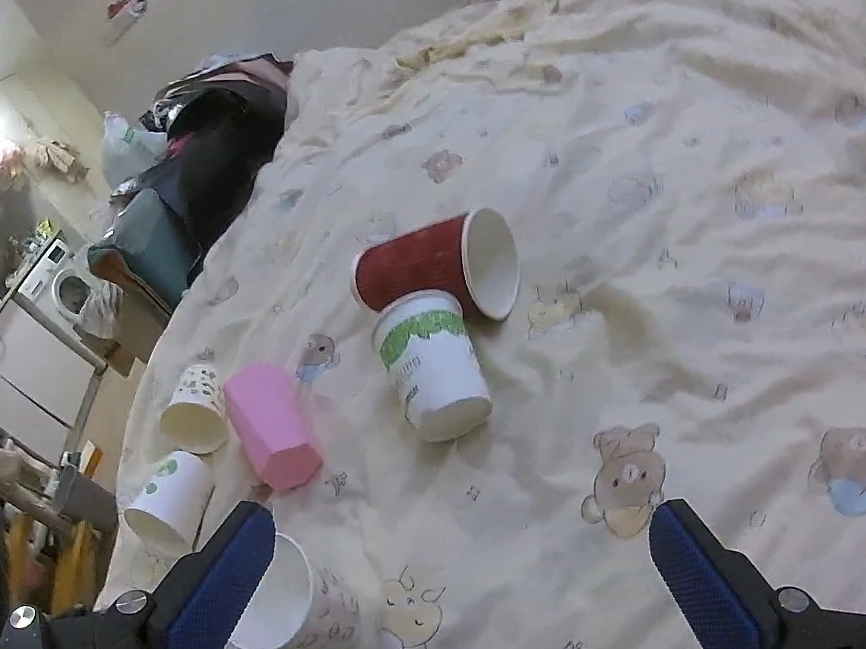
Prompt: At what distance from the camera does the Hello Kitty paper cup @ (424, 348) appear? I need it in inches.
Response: 11.4 in.

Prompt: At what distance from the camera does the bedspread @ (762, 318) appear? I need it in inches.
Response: 9.8 in.

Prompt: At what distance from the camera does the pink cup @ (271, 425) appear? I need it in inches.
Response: 12.8 in.

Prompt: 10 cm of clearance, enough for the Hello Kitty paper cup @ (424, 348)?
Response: Yes

